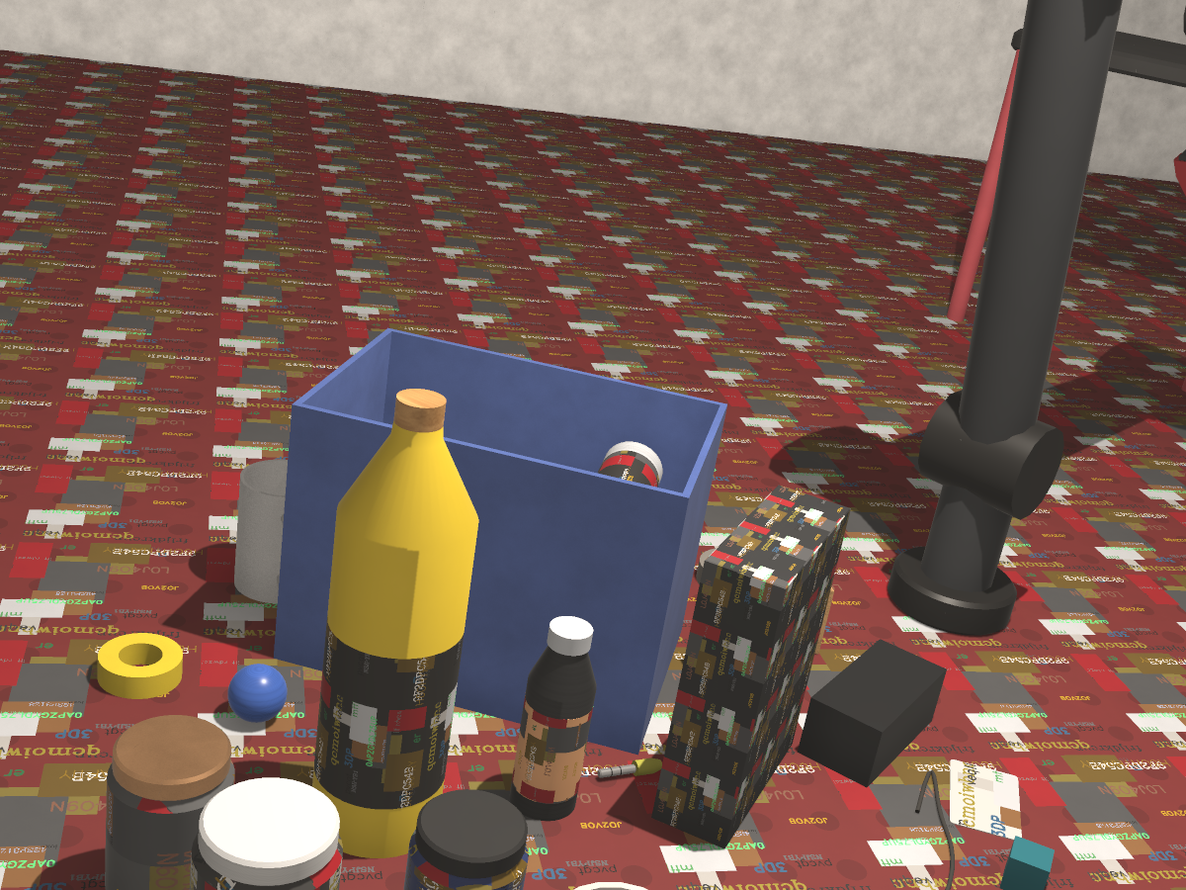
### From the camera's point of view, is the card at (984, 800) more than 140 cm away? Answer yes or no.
No

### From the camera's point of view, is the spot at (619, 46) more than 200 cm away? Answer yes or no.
Yes

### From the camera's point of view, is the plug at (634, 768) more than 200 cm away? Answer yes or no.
No

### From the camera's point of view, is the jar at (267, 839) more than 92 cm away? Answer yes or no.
No

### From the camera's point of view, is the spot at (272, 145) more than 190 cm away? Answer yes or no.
Yes

